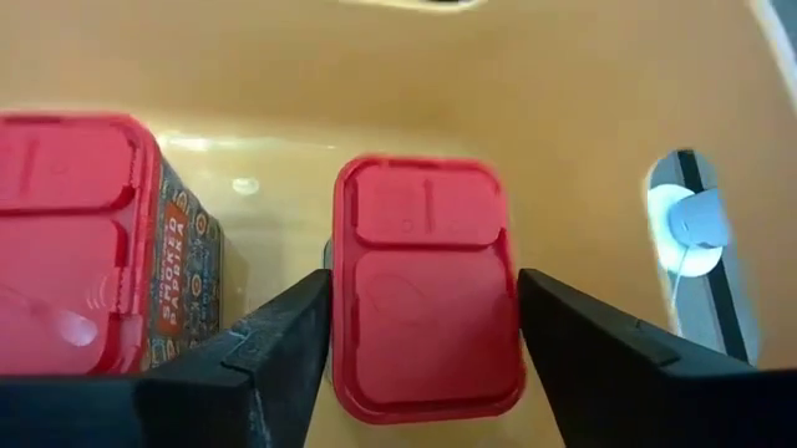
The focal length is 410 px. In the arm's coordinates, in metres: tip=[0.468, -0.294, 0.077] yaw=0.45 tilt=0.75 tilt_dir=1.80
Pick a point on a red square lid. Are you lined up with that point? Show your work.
Red square lid: pixel (427, 359)
Where the gripper would land if lowered vertically: (434, 289)
Offset right in the image ≈ -0.005 m
Offset up in the image ≈ -0.018 m
Image right, in the arm's axes = (cos(yaw), sin(yaw)) = (cos(0.45), sin(0.45)) = (0.900, 0.435)
Image up, in the arm's axes = (-sin(yaw), cos(yaw)) = (-0.435, 0.900)
Move = offset right * image right + offset up * image up = -0.005 * (0.900, 0.435) + (-0.018) * (-0.435, 0.900) = (0.003, -0.018) m
Target = tip + move = (0.468, -0.294) + (0.003, -0.018) = (0.471, -0.312) m
Distance to move = sqrt(0.003^2 + (-0.018)^2) = 0.018 m
Lined up (within 0.02 m)? 0.018 < 0.02, so yes
